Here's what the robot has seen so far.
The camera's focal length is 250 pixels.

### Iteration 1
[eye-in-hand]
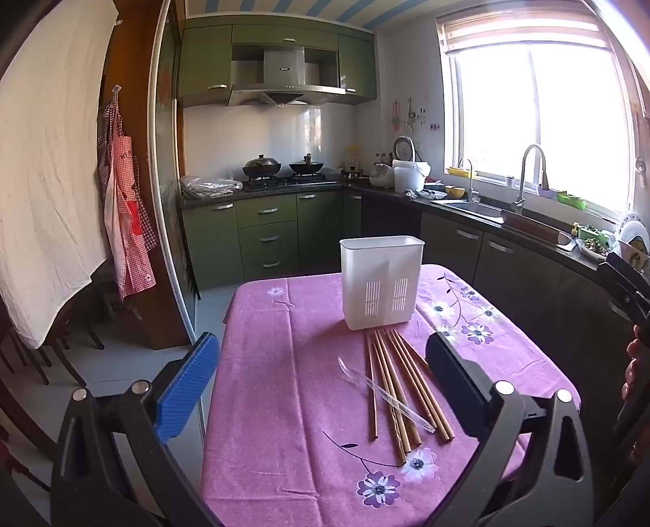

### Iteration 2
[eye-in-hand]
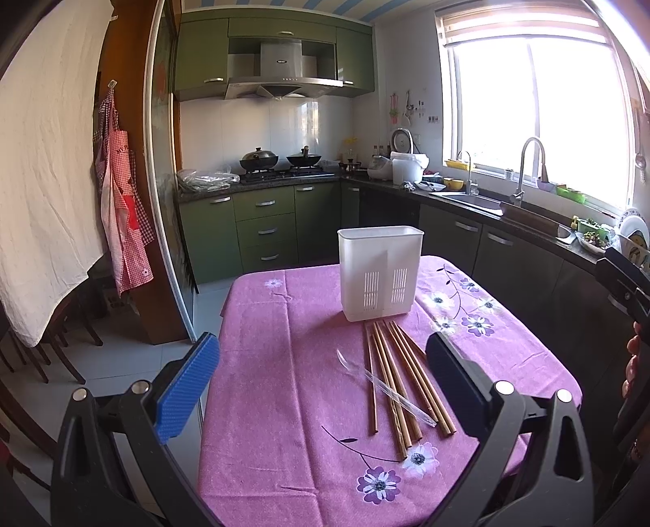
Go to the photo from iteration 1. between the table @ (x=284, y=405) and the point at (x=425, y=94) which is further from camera The point at (x=425, y=94)
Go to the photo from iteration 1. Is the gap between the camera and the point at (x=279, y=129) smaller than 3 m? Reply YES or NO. YES
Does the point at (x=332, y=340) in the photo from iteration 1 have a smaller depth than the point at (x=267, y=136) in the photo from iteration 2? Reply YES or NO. YES
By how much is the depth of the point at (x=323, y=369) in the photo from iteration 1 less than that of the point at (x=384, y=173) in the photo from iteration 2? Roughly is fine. 1.2 m
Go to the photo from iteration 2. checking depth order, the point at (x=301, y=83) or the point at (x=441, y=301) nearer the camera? The point at (x=441, y=301)
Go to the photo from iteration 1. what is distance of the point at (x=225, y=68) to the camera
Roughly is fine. About 1.4 m
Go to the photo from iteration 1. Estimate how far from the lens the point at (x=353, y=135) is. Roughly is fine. About 2.4 m
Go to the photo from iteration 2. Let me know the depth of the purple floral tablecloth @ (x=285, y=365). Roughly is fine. About 0.4 m
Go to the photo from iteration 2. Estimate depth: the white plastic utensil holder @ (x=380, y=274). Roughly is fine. About 0.4 m
